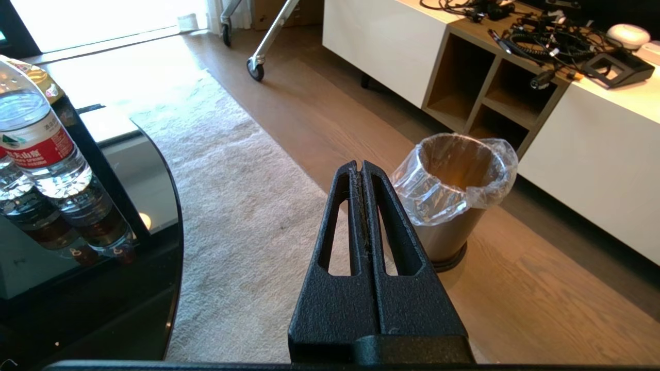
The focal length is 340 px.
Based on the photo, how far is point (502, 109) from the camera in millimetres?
968

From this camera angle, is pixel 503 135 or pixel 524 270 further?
pixel 503 135

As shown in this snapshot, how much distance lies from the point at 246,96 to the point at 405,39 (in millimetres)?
675

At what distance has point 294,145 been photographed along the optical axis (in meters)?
1.22

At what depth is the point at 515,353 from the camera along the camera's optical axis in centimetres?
77.5

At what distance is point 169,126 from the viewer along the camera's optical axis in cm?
124.1

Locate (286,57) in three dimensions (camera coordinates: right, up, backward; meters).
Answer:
(-0.217, 0.659, -1.649)

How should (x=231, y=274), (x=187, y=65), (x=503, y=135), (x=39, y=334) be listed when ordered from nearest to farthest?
(x=39, y=334) < (x=231, y=274) < (x=503, y=135) < (x=187, y=65)

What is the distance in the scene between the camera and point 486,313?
2.746 feet

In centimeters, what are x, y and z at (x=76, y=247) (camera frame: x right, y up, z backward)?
(-31.1, -6.8, -40.7)

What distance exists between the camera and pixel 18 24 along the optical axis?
55.16 inches

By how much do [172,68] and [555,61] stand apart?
1467 mm

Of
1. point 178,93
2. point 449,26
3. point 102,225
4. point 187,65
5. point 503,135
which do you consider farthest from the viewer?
point 187,65

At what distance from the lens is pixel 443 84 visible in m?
1.17

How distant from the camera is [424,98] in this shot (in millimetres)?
1191

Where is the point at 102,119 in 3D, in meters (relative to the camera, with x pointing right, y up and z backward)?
(-0.389, 0.124, -0.569)

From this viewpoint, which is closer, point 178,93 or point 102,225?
point 102,225

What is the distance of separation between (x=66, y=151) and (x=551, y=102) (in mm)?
1008

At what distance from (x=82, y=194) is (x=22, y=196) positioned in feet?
0.23

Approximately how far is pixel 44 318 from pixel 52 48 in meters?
1.75

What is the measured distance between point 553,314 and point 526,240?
0.723 feet

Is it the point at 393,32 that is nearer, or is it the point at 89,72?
the point at 393,32

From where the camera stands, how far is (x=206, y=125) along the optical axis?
1257mm
